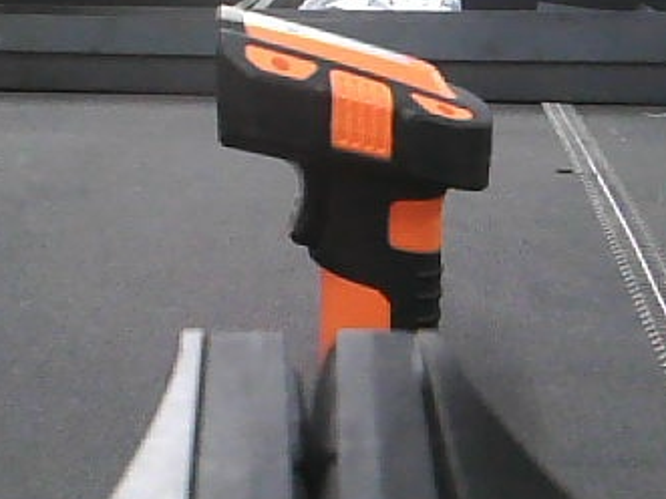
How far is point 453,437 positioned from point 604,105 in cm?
88.5

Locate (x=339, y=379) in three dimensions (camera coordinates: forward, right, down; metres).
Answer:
(0.104, 0.001, 0.013)

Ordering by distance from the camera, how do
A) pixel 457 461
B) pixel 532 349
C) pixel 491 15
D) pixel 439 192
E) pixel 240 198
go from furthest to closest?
pixel 491 15 → pixel 240 198 → pixel 532 349 → pixel 439 192 → pixel 457 461

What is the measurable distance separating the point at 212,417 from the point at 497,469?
2.9 centimetres

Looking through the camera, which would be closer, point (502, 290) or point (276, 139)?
point (276, 139)

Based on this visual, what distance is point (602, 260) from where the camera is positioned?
60.5cm

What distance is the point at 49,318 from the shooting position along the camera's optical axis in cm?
53.7

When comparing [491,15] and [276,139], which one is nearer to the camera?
[276,139]

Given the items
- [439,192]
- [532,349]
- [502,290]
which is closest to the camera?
[439,192]

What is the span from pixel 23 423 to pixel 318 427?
1.142 ft

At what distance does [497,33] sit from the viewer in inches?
36.67

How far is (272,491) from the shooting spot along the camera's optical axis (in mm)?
93

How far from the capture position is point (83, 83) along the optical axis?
98.8 cm

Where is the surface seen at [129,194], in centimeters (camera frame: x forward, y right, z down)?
(71.2, -14.7, -4.0)

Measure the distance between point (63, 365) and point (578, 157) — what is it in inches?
17.92

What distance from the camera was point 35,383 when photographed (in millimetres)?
477

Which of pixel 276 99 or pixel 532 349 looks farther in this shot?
pixel 532 349

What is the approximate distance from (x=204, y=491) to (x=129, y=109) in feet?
2.859

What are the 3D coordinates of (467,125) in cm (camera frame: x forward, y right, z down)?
(32.6, 4.4, -4.1)

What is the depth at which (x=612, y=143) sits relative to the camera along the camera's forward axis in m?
0.823

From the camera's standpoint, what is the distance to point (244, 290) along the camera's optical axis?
569 mm

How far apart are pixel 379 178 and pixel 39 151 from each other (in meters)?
0.533

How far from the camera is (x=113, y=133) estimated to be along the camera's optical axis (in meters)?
0.854
